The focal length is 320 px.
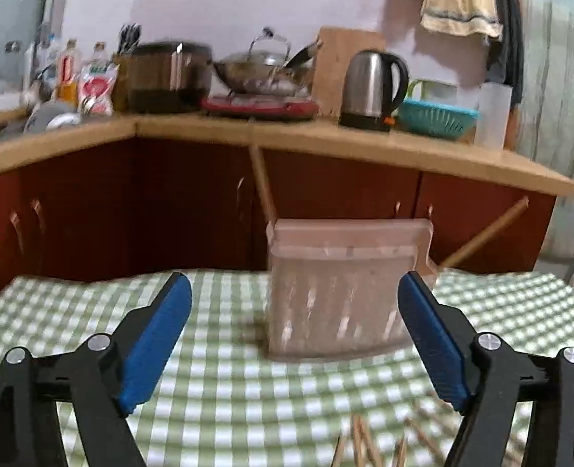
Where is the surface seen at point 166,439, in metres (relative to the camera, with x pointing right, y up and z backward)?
(-0.106, -0.187, -0.228)

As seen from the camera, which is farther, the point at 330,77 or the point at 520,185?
the point at 330,77

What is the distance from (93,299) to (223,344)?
0.652 ft

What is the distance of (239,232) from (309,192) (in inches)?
8.24

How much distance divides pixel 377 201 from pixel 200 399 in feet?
1.772

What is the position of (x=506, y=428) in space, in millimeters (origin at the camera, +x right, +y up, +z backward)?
(47, -45, -48)

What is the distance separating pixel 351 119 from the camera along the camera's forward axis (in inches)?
32.03

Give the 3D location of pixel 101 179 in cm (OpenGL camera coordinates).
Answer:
(-45.4, 12.0, -68.1)

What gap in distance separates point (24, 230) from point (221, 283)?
0.418 m

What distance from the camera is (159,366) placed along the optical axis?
0.089 meters

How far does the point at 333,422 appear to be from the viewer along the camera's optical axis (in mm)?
266

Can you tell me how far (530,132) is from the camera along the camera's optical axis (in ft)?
3.795

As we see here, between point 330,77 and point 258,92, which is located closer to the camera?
point 258,92

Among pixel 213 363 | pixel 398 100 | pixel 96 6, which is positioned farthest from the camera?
pixel 96 6

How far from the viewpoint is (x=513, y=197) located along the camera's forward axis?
0.586m

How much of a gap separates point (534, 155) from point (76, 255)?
1.834 metres

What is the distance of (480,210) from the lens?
2.036ft

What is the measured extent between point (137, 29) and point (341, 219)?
96.6cm

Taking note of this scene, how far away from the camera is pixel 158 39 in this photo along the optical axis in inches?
47.12

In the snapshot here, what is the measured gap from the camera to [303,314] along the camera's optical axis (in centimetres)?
30.5

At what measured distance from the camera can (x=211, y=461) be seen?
21.7cm

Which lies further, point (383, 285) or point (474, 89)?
point (474, 89)

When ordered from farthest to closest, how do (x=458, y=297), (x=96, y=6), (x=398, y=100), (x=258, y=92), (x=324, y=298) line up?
(x=96, y=6)
(x=258, y=92)
(x=398, y=100)
(x=458, y=297)
(x=324, y=298)
